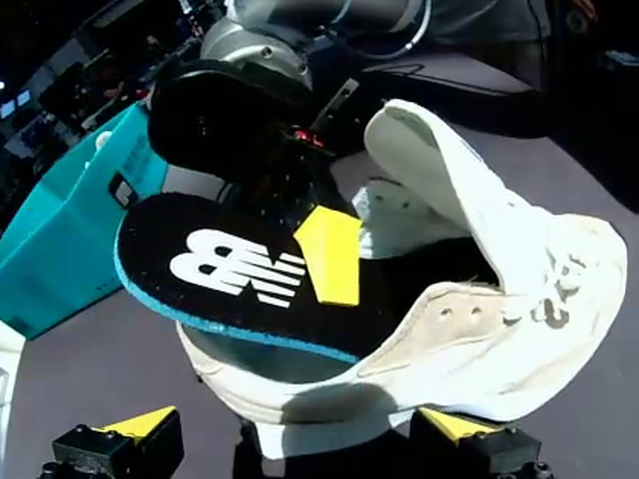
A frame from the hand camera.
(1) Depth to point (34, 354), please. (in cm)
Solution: Approx. 34.0 cm.
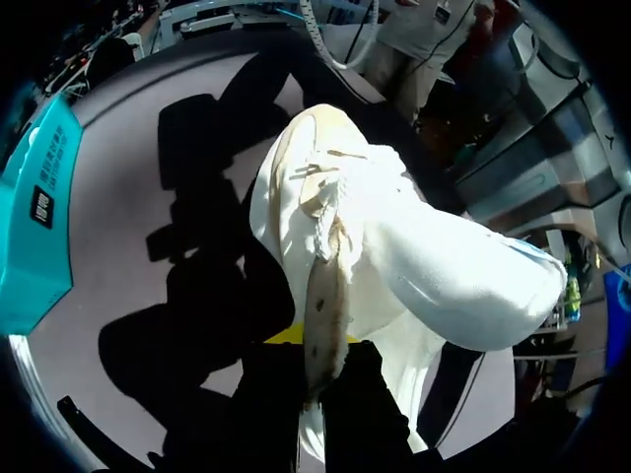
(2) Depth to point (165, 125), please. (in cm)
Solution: Approx. 22.7 cm.
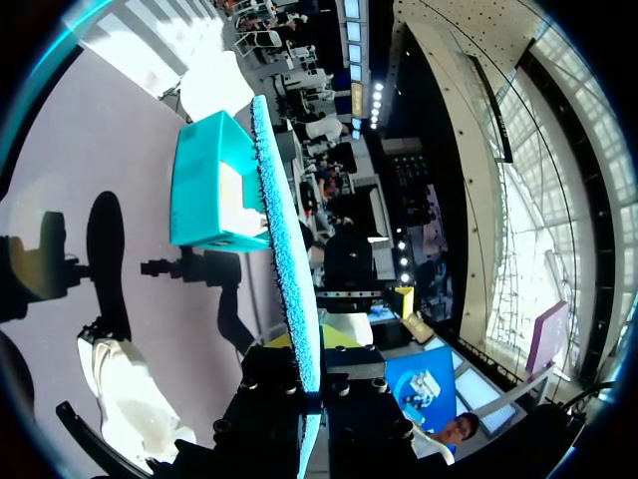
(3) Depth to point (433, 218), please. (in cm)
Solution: Approx. 581.4 cm.
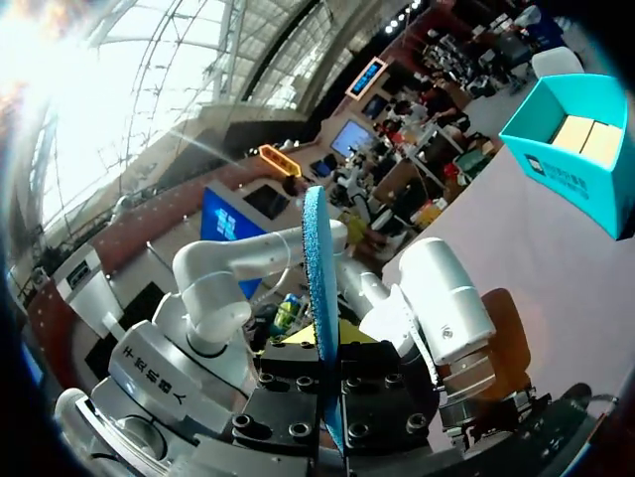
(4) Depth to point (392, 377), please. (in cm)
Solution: Approx. 6.9 cm.
